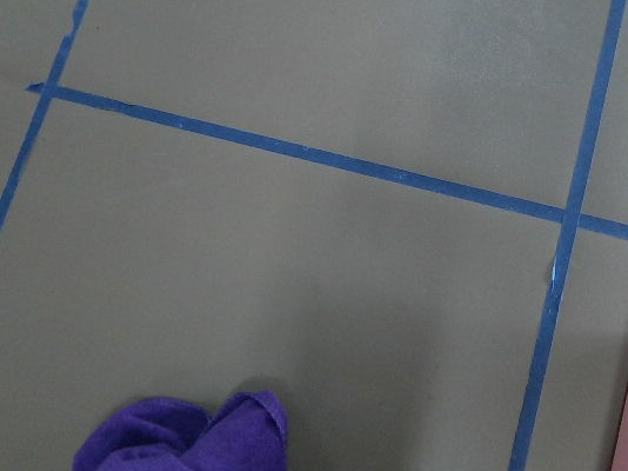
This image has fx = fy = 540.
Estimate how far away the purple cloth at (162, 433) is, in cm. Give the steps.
Real size ≈ 13.2 cm
Edges: (92, 433), (286, 433)
Size in pixels = 286 − 92 = 194 px
Depth = focal length × real size / size in pixels = 540 × 13.2 / 194 = 36.7 cm
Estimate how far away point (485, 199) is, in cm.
38.0
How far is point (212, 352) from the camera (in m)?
0.38
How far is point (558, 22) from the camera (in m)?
0.40
